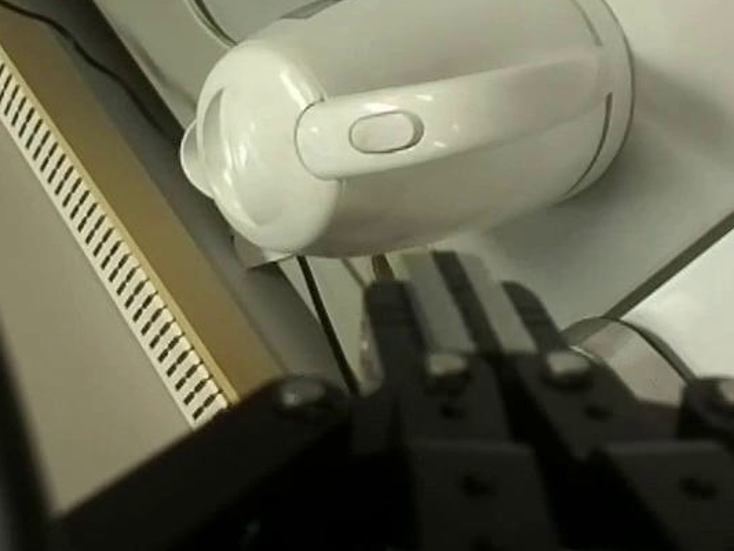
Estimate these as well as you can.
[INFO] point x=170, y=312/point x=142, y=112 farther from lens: point x=142, y=112
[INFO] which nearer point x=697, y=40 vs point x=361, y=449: point x=361, y=449
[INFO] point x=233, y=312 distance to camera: 0.758 m
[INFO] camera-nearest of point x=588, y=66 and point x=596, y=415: point x=596, y=415
